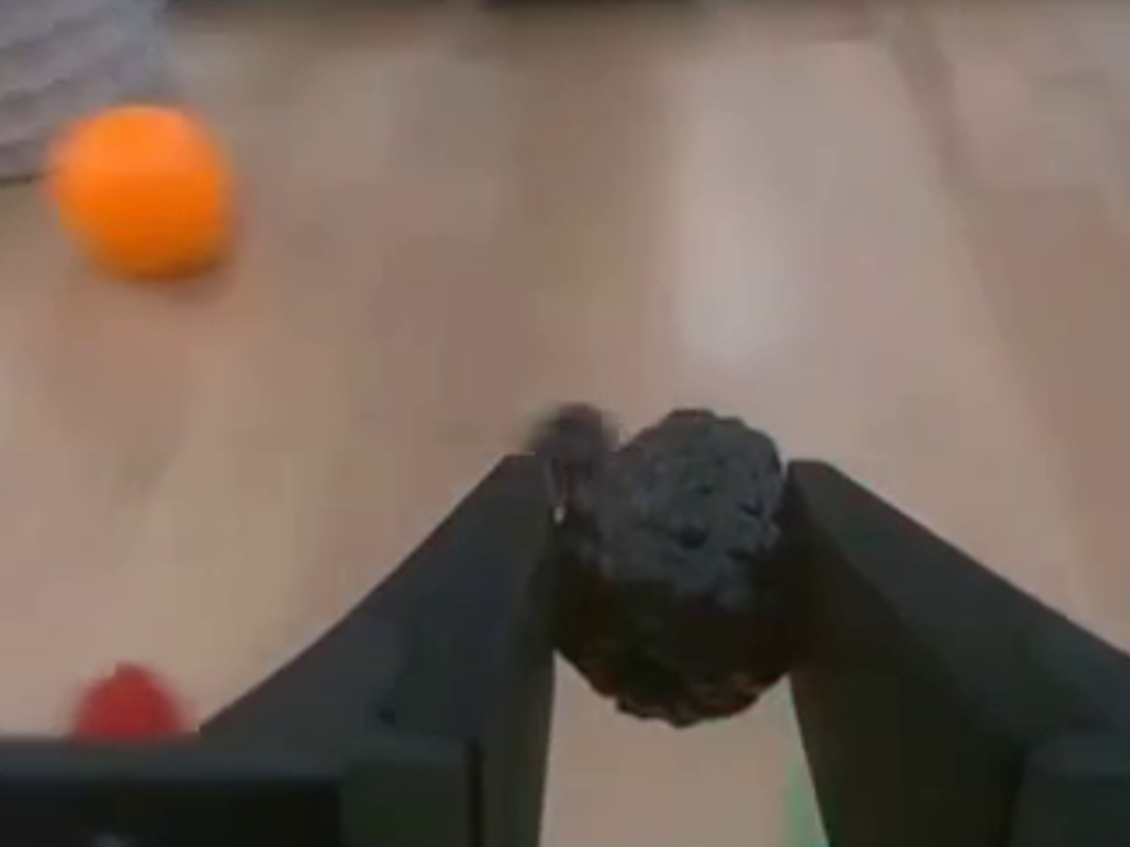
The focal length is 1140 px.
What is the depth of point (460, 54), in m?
0.472
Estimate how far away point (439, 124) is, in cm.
43.2
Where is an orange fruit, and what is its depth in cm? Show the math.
Location: (138, 166)
Edge pixels: (50, 190), (232, 190)
Span in pixels = 232 − 50 = 182 px
Actual span ≈ 5.4 cm
Distance = focal length × actual span / span in pixels = 1140 × 5.4 / 182 = 33.8 cm
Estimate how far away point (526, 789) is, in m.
0.078
